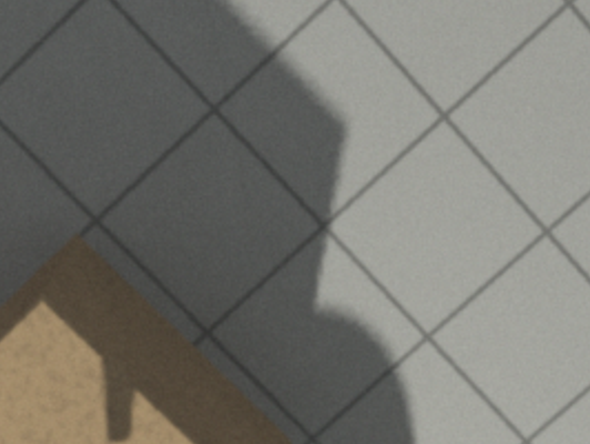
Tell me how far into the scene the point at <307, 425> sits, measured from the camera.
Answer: 25.9cm.
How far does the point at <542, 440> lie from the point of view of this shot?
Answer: 26.7cm.
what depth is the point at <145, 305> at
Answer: 24.1cm.
